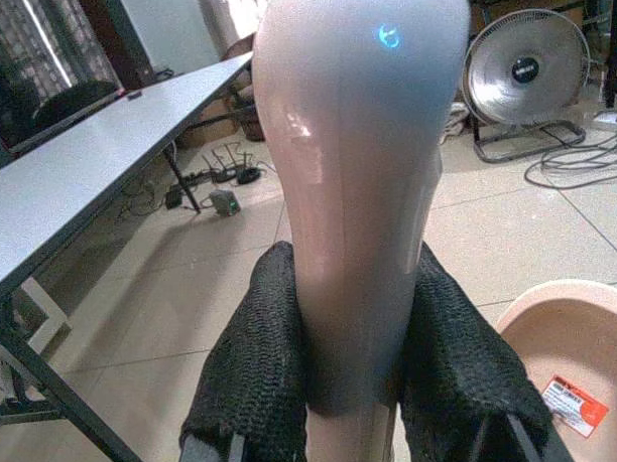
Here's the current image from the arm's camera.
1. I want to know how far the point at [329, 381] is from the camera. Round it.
7 cm
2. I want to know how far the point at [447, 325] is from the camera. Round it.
7 cm
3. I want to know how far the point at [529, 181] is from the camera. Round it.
132 cm
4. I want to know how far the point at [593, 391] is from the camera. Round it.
52 cm
